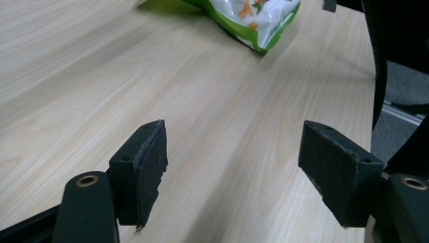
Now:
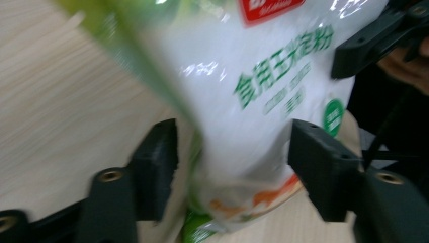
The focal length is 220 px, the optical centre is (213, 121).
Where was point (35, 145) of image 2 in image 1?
[146, 32]
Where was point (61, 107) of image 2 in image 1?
[154, 19]
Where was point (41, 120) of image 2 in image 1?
[146, 23]
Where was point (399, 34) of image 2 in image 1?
out of view
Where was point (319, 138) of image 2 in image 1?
on the gripper
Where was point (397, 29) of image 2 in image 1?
out of view
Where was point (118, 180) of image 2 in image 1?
on the gripper
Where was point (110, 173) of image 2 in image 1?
on the gripper
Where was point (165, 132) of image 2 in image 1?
on the gripper
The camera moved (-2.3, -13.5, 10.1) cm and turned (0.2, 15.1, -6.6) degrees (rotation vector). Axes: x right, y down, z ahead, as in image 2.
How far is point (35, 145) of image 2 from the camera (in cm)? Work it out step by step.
Match in image 1: (146, 32)
Lens distortion: small
With the camera's turn undone = (146, 32) rotated by (-0.2, -15.1, 6.6) degrees = (88, 11)
Shift in y = 11 - 145 = -134 px
Pixels from centre = 11 - 121 = -110 px
Depth = (focal length × move down - pixels from centre × move ahead) / shift = (220 × (-13.5) - (-110) × 10.1) / (-134) = (-2970 - (-1111)) / (-134) = -1859 / (-134) = 13.9 cm
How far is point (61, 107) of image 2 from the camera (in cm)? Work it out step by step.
Match in image 1: (154, 19)
Lens distortion: small
With the camera's turn undone = (154, 19) rotated by (-0.2, -15.1, 6.6) degrees = (100, -1)
Shift in y = -1 - 107 = -108 px
Pixels from centre = -1 - 121 = -122 px
Depth = (focal length × move down - pixels from centre × move ahead) / shift = (220 × (-13.5) - (-122) × 10.1) / (-108) = (-2970 - (-1232.2)) / (-108) = -1737.8 / (-108) = 16.1 cm
